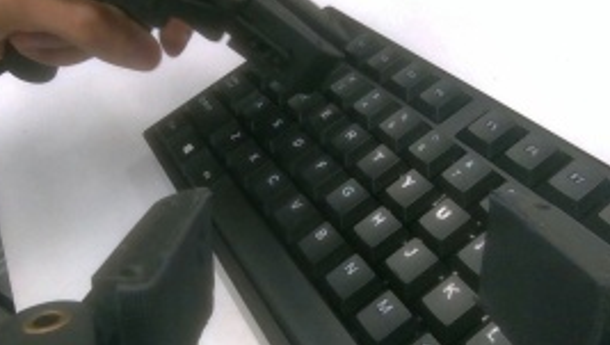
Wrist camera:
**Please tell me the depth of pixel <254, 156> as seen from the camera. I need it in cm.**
Looks like 22.3 centimetres.

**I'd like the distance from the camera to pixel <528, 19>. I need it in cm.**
25.9 centimetres from the camera.

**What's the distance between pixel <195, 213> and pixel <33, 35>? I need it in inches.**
About 6.6 inches, straight-line.

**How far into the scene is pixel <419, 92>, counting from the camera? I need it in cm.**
Around 21.9 centimetres.

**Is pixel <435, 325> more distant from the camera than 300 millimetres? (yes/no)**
No.

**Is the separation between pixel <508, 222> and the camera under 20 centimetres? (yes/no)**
Yes.

